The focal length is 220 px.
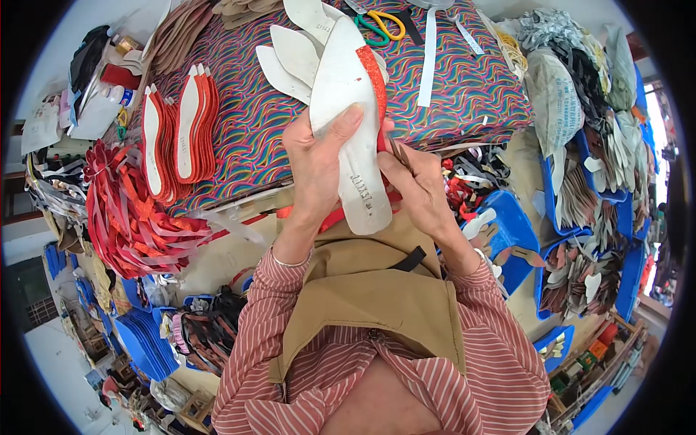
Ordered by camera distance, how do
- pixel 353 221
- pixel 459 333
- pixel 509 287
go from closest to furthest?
pixel 459 333, pixel 353 221, pixel 509 287

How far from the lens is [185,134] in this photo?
13.26 inches

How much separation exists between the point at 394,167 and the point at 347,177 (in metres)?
0.053

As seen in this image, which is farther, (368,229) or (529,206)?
(529,206)

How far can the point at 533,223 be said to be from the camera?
101.0cm

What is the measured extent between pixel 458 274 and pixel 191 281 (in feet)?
5.621

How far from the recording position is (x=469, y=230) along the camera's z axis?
0.994 metres

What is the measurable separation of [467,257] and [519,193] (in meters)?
1.115

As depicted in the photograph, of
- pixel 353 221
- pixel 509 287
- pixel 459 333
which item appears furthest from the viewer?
pixel 509 287

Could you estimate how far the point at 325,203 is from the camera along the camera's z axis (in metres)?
0.221

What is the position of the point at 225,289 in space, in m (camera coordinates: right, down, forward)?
(-0.640, 0.401, 1.013)

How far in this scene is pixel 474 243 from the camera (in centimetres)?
95.1

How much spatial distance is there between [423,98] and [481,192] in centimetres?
76.2

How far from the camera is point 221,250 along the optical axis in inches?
47.50

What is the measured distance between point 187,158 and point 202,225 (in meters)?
0.234

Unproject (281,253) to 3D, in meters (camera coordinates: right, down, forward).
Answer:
(-0.085, 0.052, 0.284)

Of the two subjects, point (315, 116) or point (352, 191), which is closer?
point (315, 116)

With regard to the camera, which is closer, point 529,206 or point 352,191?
point 352,191

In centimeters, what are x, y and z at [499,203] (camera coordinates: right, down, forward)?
(77.2, -5.7, 93.0)

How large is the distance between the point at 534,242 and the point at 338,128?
1.255m

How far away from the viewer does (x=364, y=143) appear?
0.225 m

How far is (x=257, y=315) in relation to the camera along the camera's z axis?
0.274 metres

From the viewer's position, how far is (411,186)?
20.5 centimetres
